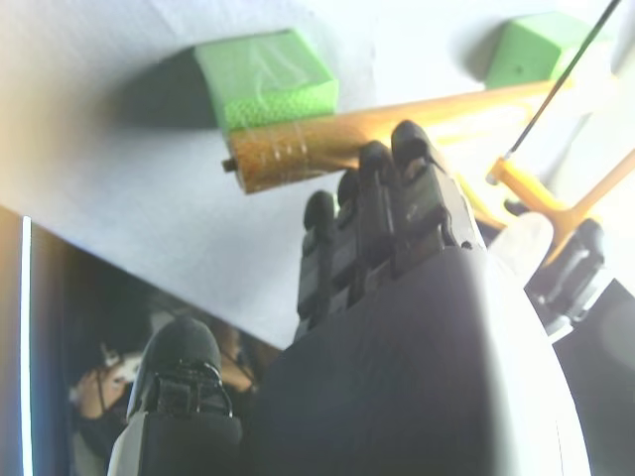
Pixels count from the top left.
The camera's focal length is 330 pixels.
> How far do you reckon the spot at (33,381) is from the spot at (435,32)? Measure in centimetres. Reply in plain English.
The 3D distance between the spot at (33,381) and the spot at (435,32) comes to 45.5 centimetres.
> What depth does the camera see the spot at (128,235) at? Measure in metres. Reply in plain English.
The camera sees the spot at (128,235) at a depth of 0.230 metres.
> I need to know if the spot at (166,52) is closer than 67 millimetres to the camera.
no
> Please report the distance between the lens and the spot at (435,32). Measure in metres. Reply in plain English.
From where the picture was taken, the spot at (435,32) is about 0.197 metres away.
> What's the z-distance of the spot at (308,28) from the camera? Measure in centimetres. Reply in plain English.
Looking through the camera, the spot at (308,28) is about 16.7 centimetres away.
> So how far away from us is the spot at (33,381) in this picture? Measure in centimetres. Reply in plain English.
Along the camera's viewing axis, the spot at (33,381) is 31.0 centimetres out.
